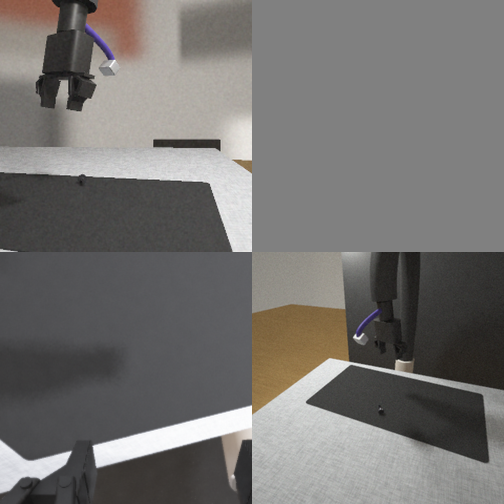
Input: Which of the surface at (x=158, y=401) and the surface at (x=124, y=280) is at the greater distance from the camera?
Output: the surface at (x=158, y=401)
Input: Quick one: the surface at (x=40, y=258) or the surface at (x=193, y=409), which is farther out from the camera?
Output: the surface at (x=193, y=409)
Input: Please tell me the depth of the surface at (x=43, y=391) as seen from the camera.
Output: approximately 33.4 cm
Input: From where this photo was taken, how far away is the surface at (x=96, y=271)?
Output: approximately 22.8 cm
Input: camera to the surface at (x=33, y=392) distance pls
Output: approximately 33.8 cm
